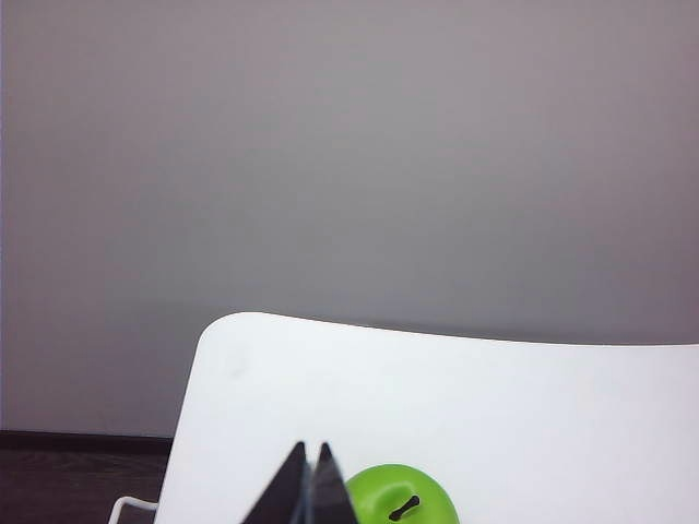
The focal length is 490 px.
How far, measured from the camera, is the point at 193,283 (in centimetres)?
87.1

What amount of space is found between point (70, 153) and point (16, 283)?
0.278 m

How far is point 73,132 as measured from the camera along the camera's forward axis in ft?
2.360

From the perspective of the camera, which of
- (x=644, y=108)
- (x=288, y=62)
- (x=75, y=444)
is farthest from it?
(x=75, y=444)

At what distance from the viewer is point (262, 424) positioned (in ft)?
1.302

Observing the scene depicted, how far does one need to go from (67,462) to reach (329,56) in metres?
1.011

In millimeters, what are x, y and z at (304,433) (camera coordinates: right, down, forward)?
(-43, 136, 395)

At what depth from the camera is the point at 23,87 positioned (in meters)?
0.683

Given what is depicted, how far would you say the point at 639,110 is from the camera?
0.755 meters

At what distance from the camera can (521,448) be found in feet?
1.360

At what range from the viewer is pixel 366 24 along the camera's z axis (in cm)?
66.6

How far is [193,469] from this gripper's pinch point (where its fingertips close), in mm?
301

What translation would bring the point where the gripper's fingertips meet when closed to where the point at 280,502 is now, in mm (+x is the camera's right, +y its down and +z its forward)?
(-3, 0, -16)

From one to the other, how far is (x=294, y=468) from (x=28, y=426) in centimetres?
122.3

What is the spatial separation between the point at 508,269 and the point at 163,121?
62.0cm

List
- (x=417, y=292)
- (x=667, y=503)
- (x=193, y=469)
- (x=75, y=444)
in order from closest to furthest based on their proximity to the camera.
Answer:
1. (x=193, y=469)
2. (x=667, y=503)
3. (x=417, y=292)
4. (x=75, y=444)

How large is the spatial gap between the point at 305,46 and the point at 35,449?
1033mm

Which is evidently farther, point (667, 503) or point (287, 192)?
point (287, 192)

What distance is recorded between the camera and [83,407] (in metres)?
1.026

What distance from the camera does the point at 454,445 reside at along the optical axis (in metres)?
0.407

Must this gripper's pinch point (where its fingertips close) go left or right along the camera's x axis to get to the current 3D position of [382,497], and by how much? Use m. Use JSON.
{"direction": "right", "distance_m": 0.023}

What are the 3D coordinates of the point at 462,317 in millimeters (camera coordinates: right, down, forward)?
(199, 103, 951)

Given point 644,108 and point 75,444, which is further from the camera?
point 75,444

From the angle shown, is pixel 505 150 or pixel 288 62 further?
pixel 505 150

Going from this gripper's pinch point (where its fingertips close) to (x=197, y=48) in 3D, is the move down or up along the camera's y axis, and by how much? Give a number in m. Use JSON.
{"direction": "up", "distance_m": 0.327}

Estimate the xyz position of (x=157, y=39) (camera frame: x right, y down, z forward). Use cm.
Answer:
(-26.6, -29.7, 66.1)

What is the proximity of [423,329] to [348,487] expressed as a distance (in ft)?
2.227
